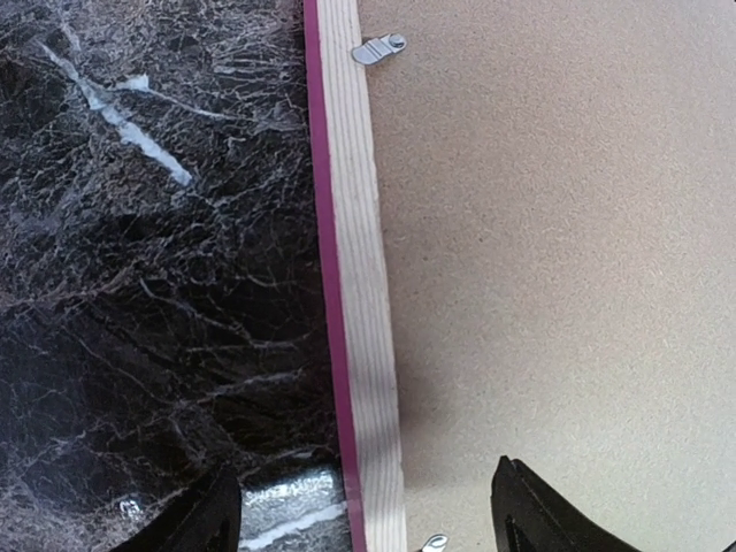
what depth is the spot at x=403, y=528 at
In mm, please.
=> 129 mm.
Does the spot at x=138, y=469 fall at a range of less than 200 mm from the camera?
=> Yep.
Where along the depth axis is the spot at x=598, y=204, counting from the camera? In mm, please.
=> 148 mm.
Need depth of the spot at x=69, y=117 from the camera. In mm, please.
=> 100 mm.
Estimate the camera's range to the spot at x=97, y=169. In mm, please.
=> 103 mm.
